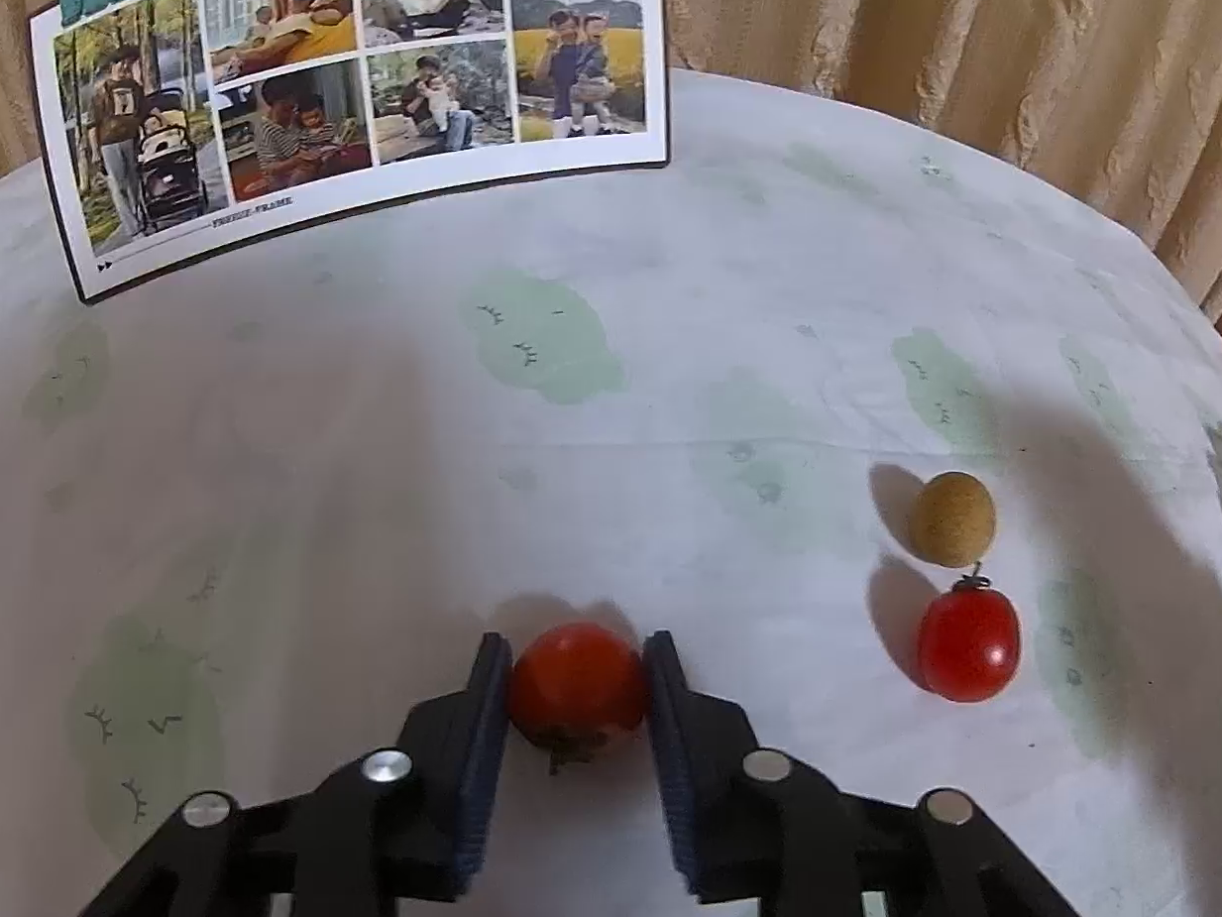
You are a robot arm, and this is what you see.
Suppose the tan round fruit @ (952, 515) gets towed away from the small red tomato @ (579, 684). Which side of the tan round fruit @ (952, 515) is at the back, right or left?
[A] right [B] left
[B]
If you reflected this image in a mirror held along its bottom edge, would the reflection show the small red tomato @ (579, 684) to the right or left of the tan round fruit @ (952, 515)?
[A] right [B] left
[B]
